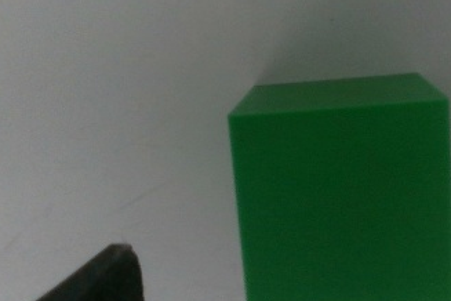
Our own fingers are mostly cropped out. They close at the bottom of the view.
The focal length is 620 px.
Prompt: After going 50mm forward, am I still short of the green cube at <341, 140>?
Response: No.

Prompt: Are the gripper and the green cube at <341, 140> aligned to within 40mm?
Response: Yes.

